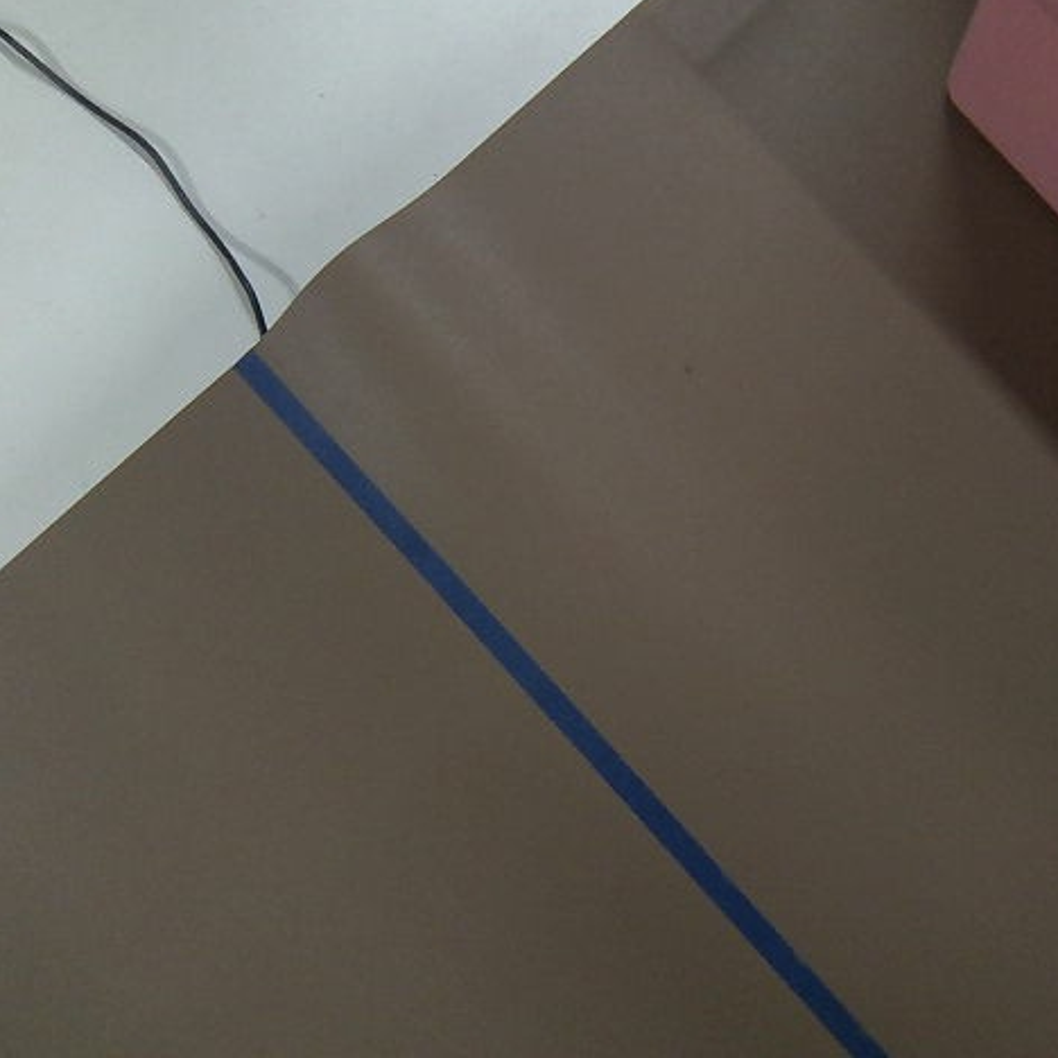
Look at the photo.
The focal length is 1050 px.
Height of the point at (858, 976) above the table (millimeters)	0
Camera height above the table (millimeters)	387
